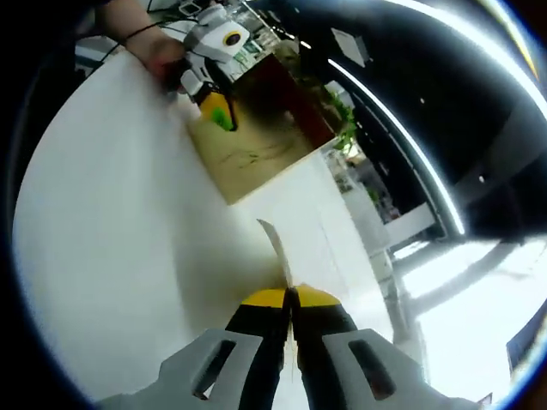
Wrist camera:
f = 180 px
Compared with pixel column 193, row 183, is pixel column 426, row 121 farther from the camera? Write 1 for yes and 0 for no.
1

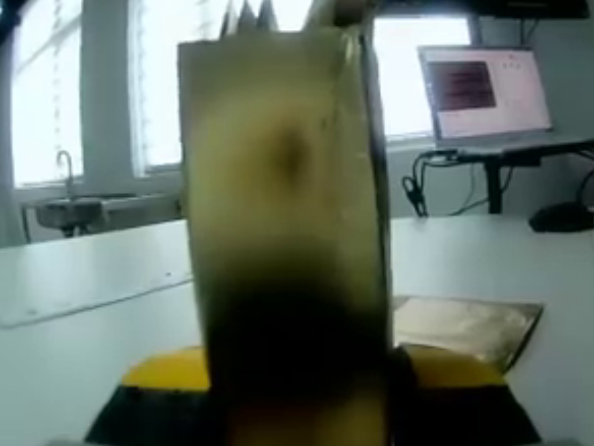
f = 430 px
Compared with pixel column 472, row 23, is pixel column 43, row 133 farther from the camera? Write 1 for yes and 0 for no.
1

